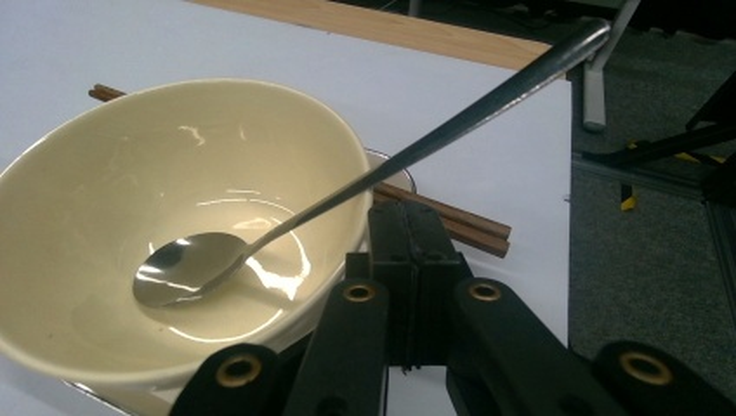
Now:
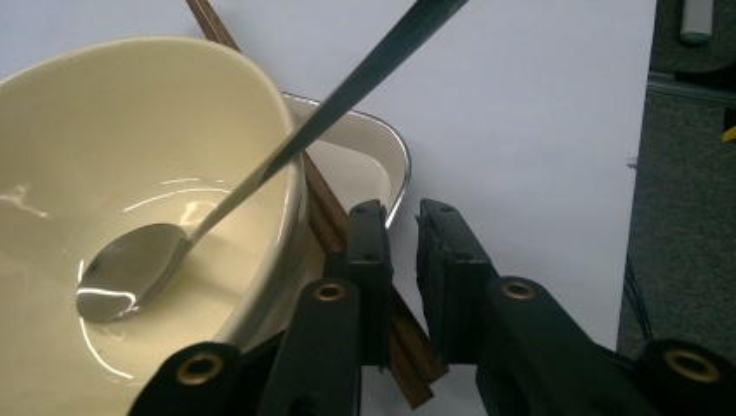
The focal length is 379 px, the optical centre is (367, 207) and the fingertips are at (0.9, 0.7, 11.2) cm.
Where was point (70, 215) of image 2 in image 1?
[135, 213]
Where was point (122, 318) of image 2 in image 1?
[172, 305]
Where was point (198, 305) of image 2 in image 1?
[243, 306]
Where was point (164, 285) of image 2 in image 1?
[219, 280]
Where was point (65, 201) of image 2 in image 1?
[134, 201]
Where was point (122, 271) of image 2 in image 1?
[179, 265]
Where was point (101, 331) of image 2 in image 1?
[153, 313]
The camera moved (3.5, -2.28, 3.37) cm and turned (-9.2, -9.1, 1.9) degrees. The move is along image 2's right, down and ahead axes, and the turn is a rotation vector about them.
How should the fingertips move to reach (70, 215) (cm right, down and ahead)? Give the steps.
Same point in image 1: (135, 213)
Lens distortion: small
Without the rotation = (135, 213) rotated by (9.2, 9.1, -1.9) degrees = (209, 160)
Parallax in x = 209 − 70 = 139 px
Pixels from centre = 209 − 367 = -158 px
Depth = (focal length × move right − pixels from centre × move ahead) / parallax = (379 × 3.5 − (-158) × 3.37) / 139 = (1326.5 − (-532.46)) / 139 = 1858.96 / 139 = 13.4 cm
Right of the camera = (x − centre x) × depth / focal length = (70 − 367) × 13.4 / 379 = -10.5 cm
Down from the camera = (y − centre y) × depth / focal length = (215 − 207) × 13.4 / 379 = 0.3 cm
From the fingertips = (right, down, depth) − fingertips = (-10.5, 0.3, 13.4) − (0.9, 0.7, 11.2) = (-11.4, -0.4, 2.2) cm
Between the fingers? no
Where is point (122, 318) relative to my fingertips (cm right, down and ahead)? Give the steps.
Same point in image 1: (172, 305)
Lens distortion: small
Without the rotation = (172, 305) rotated by (9.2, 9.1, -1.9) degrees = (249, 243)
Parallax in x = 249 − 122 = 127 px
Pixels from centre = 249 − 367 = -118 px
Depth = (focal length × move right − pixels from centre × move ahead) / parallax = (379 × 3.5 − (-118) × 3.37) / 127 = (1326.5 − (-397.66)) / 127 = 1724.16 / 127 = 13.6 cm
Right of the camera = (x − centre x) × depth / focal length = (122 − 367) × 13.6 / 379 = -8.8 cm
Down from the camera = (y − centre y) × depth / focal length = (318 − 207) × 13.6 / 379 = 4.0 cm
From the fingertips = (right, down, depth) − fingertips = (-8.8, 4.0, 13.6) − (0.9, 0.7, 11.2) = (-9.7, 3.3, 2.4) cm
Between the fingers? no
